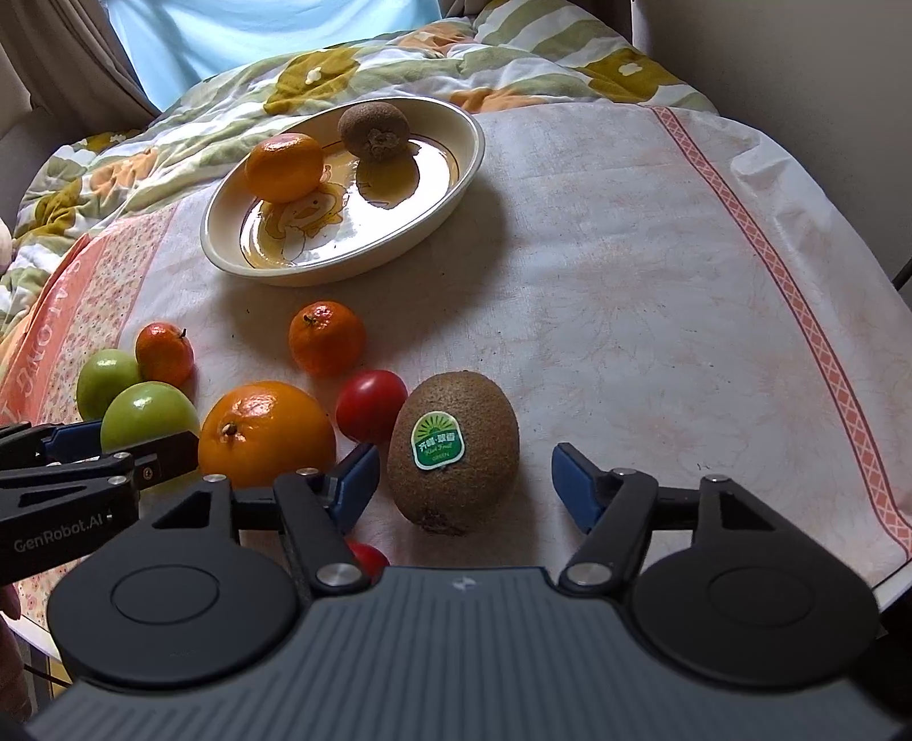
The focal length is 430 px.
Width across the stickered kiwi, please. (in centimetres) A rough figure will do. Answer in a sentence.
Edge to edge, the stickered kiwi spans 5 centimeters.
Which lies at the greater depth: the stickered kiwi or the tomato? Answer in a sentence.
Out of the stickered kiwi and the tomato, the one further from the camera is the tomato.
